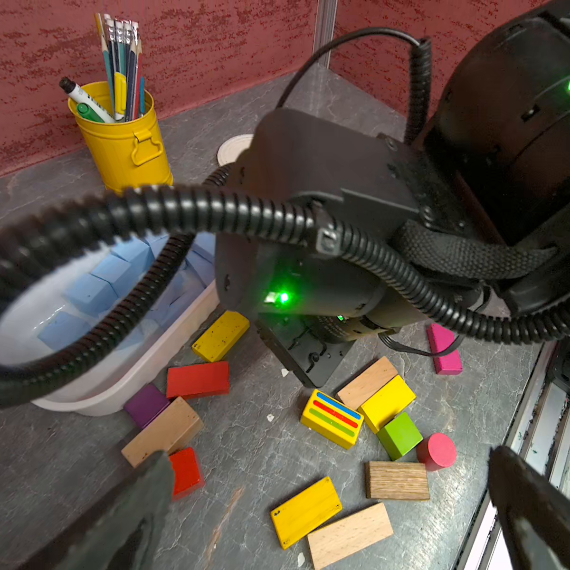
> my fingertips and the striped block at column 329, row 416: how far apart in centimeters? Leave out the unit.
23.6
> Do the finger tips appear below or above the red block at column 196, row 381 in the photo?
below
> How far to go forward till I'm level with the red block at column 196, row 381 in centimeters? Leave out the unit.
18.9
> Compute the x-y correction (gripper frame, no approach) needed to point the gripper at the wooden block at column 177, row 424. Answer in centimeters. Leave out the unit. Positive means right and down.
-14.0, 15.2
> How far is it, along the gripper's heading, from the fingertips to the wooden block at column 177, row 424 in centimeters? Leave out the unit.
14.4
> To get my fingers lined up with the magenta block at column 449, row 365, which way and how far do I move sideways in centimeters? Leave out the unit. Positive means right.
14.5
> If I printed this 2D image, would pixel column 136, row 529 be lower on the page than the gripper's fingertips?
yes
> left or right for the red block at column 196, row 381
left
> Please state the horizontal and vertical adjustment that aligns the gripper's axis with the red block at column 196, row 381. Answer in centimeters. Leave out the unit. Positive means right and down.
-13.8, 14.6
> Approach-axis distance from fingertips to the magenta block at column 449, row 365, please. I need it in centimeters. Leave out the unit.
24.3
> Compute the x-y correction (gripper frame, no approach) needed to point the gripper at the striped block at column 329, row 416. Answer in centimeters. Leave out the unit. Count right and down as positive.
-0.1, 16.8
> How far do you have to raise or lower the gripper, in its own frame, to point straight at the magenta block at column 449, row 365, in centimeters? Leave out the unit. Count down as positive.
17.2
